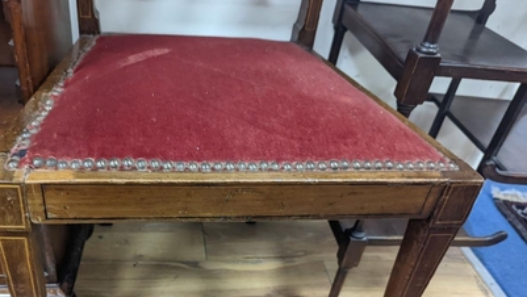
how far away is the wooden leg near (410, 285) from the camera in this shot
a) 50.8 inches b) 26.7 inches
b) 26.7 inches
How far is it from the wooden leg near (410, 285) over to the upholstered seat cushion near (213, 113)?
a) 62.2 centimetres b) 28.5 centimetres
b) 28.5 centimetres
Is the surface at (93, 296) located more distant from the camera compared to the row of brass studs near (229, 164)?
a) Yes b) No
a) Yes
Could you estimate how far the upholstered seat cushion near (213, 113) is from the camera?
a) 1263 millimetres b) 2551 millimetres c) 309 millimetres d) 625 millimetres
d) 625 millimetres
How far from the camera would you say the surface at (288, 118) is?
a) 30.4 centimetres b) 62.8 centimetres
b) 62.8 centimetres
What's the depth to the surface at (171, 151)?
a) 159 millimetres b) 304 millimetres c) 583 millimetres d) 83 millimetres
c) 583 millimetres
